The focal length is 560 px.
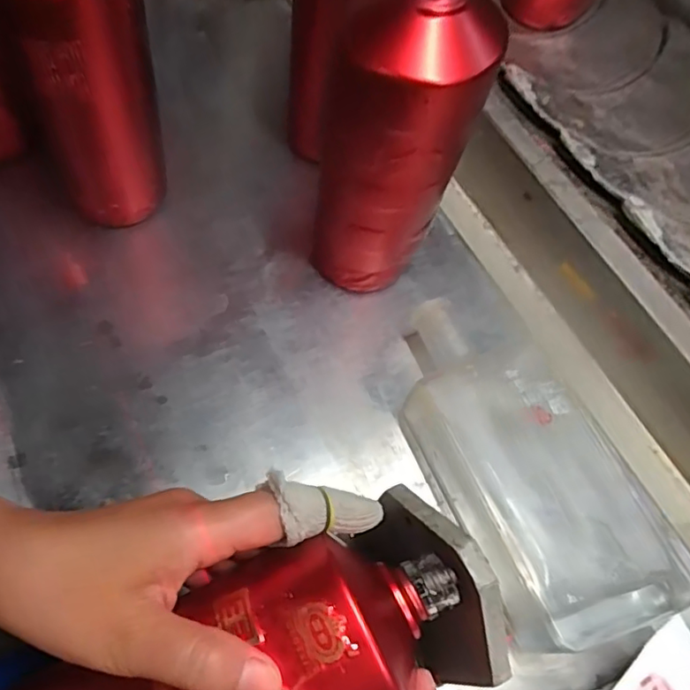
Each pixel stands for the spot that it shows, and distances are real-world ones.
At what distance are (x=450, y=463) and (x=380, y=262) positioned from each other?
153mm

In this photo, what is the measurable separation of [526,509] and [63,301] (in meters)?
0.36

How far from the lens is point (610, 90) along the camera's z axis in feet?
1.82

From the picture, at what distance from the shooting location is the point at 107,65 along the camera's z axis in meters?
0.34

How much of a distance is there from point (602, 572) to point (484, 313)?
210 millimetres

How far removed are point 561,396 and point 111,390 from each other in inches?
11.69

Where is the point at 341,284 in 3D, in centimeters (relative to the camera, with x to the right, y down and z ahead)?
(-0.7, -4.2, 44.6)

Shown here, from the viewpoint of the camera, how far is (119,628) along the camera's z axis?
0.18 m

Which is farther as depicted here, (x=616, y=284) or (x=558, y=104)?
(x=558, y=104)

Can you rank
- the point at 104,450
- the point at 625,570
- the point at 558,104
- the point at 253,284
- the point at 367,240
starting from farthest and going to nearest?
the point at 558,104, the point at 253,284, the point at 367,240, the point at 104,450, the point at 625,570

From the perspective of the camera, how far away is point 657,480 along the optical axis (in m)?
0.45

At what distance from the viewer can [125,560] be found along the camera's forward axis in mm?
188

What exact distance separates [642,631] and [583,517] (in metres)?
0.07

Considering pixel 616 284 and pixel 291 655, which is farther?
pixel 616 284

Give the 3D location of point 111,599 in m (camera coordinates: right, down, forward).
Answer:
(-0.084, 0.092, 0.181)

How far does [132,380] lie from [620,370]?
0.35 meters

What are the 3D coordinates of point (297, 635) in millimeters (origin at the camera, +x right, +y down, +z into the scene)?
(-18, 108, 196)

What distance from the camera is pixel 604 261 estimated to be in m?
0.46

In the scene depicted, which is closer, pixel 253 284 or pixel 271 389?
pixel 271 389

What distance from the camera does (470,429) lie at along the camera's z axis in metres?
0.36

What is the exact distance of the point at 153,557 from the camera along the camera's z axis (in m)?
0.19

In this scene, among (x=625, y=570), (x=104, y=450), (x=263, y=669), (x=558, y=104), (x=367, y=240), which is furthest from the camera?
(x=558, y=104)

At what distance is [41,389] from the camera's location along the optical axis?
1.219 feet
